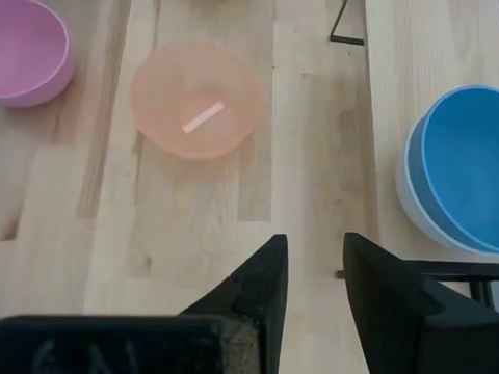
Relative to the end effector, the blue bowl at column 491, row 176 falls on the right.
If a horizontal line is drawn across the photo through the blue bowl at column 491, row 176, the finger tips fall below it.
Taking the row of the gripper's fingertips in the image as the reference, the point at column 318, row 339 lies below it.
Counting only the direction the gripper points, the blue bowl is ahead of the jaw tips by 0.225m.
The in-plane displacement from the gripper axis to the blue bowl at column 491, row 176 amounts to 0.202m right and 0.050m down.
